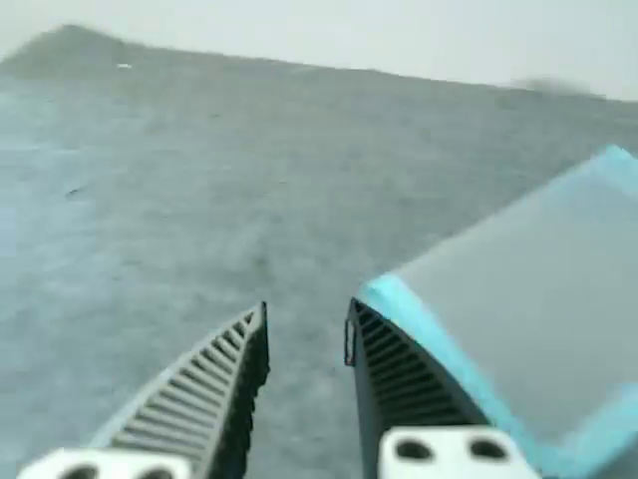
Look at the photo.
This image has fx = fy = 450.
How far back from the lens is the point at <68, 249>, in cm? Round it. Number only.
29

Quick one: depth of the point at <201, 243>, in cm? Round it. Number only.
29

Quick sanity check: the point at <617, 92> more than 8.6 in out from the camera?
Yes

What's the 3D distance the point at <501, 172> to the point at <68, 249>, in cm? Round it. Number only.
30

